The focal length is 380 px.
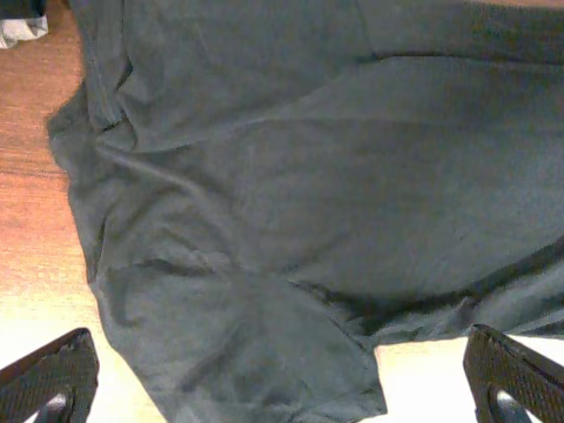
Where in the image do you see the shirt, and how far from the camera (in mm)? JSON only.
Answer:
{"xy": [319, 176], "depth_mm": 350}

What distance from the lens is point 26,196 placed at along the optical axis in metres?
0.331

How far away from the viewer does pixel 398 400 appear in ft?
1.128

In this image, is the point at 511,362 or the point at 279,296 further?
the point at 279,296

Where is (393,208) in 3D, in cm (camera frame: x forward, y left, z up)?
(35.2, -10.3, 0.3)

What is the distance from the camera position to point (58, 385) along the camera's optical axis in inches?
3.12

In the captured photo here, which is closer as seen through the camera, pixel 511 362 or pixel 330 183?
pixel 511 362

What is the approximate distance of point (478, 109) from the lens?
0.364 meters

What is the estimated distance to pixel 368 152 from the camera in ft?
1.164

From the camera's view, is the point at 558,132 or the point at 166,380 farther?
the point at 558,132

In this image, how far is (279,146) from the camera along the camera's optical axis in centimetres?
35.0

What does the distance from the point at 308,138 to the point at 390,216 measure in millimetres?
105

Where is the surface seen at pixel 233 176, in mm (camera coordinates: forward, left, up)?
(345, 44, 31)

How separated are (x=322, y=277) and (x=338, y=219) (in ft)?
0.181

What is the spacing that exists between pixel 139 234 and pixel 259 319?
12.9 cm

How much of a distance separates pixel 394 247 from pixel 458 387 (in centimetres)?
14.3

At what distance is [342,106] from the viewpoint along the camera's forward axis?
356mm

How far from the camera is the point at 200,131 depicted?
13.61 inches
